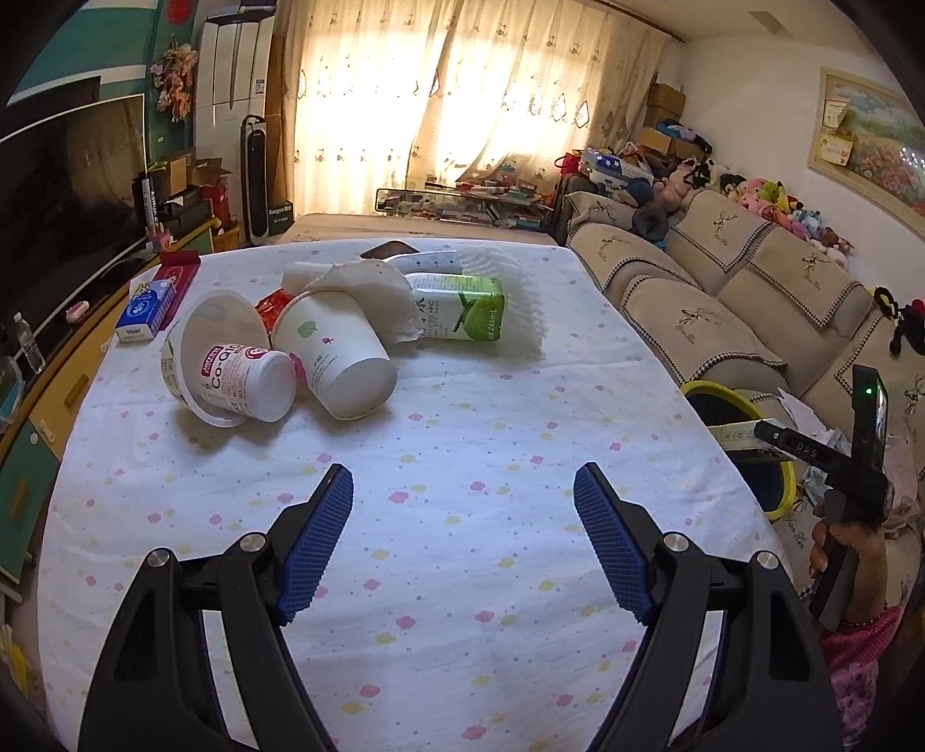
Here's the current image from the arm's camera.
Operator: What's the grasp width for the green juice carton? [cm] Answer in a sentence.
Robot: The green juice carton measures 7.3 centimetres across.
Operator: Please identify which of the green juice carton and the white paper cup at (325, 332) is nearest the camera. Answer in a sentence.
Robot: Comparing the green juice carton and the white paper cup at (325, 332), the smaller distance from the camera belongs to the white paper cup.
